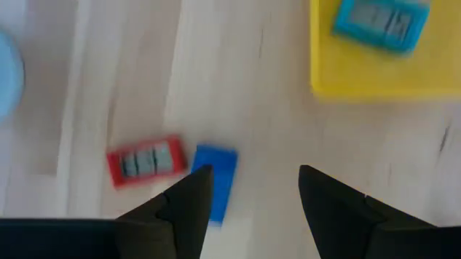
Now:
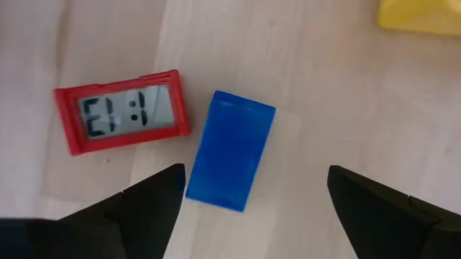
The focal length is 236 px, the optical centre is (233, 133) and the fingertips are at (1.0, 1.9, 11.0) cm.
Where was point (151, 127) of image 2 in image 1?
[159, 170]
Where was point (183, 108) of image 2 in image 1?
[178, 156]
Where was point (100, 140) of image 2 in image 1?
[131, 179]
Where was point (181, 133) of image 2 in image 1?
[176, 172]
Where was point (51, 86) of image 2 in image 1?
[104, 147]
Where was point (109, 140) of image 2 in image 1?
[136, 178]
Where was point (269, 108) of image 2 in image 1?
[234, 153]
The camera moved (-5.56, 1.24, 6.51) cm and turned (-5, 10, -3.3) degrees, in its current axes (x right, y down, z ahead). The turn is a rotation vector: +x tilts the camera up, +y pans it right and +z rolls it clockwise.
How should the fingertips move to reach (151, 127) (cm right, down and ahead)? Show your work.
In image 1: (159, 170)
Lens distortion: small
With the camera's turn undone = (159, 170) rotated by (5, -10, 3.3) degrees = (110, 145)
Shift in x = 110 − 151 = -41 px
Pixels from centre = 110 − 233 = -123 px
Depth = (focal length × move right − pixels from centre × move ahead) ÷ shift = (236 × (-5.56) − (-123) × 6.51) ÷ (-41) = (-1312.16 − (-800.73)) ÷ (-41) = -511.43 ÷ (-41) = 12.5 cm
Right of the camera = (x − centre x) × depth ÷ focal length = (151 − 233) × 12.5 ÷ 236 = -4.3 cm
Down from the camera = (y − centre y) × depth ÷ focal length = (127 − 133) × 12.5 ÷ 236 = -0.3 cm
Offset = (right, down, depth) − fingertips = (-4.3, -0.3, 12.5) − (1.0, 1.9, 11.0) = (-5.3, -2.2, 1.5) cm
Would the fingertips close on that exact spot? no
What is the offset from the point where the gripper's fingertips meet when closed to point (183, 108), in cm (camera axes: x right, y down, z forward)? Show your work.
In image 1: (178, 156)
Lens distortion: small
With the camera's turn undone = (178, 156) rotated by (5, -10, 3.3) degrees = (132, 131)
Shift in x = 132 − 183 = -51 px
Pixels from centre = 132 − 233 = -101 px
Depth = (focal length × move right − pixels from centre × move ahead) ÷ shift = (236 × (-5.56) − (-101) × 6.51) ÷ (-51) = (-1312.16 − (-657.51)) ÷ (-51) = -654.65 ÷ (-51) = 12.8 cm
Right of the camera = (x − centre x) × depth ÷ focal length = (183 − 233) × 12.8 ÷ 236 = -2.7 cm
Down from the camera = (y − centre y) × depth ÷ focal length = (108 − 133) × 12.8 ÷ 236 = -1.4 cm
Offset = (right, down, depth) − fingertips = (-2.7, -1.4, 12.8) − (1.0, 1.9, 11.0) = (-3.7, -3.3, 1.8) cm
Would the fingertips close on that exact spot? no
